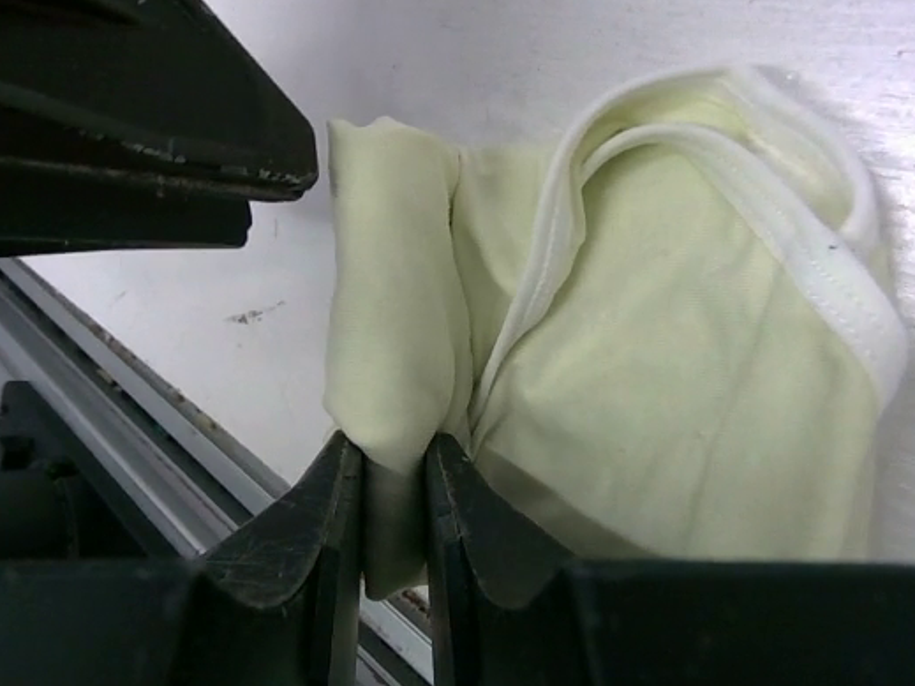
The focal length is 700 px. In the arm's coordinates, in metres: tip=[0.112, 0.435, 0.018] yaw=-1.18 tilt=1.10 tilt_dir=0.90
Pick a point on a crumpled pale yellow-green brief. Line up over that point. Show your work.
Crumpled pale yellow-green brief: at (686, 387)
Spot straight below the gripper: (436, 432)
Error right in the picture ≈ 0.058 m
Error up in the picture ≈ 0.013 m
Picture right, in the arm's axes = (cos(yaw), sin(yaw)) = (cos(-1.18), sin(-1.18)) = (0.381, -0.925)
Picture up, in the arm's axes = (-sin(yaw), cos(yaw)) = (0.925, 0.381)
Move = error right × picture right + error up × picture up = 0.058 × (0.381, -0.925) + 0.013 × (0.925, 0.381) = (0.034, -0.049) m
New position = tip + move = (0.112, 0.435) + (0.034, -0.049) = (0.146, 0.386) m
Length of the move = √(0.034² + (-0.049)²) = 0.060 m
Lined up already (within 0.02 m)? 0.060 ≥ 0.02, so no
